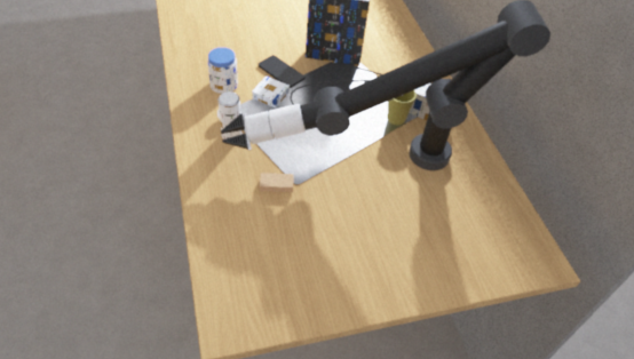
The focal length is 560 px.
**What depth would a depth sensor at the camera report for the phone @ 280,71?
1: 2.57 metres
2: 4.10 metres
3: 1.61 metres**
3

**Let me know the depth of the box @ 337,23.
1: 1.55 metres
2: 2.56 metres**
1

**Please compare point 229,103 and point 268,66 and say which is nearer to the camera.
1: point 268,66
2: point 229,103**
2

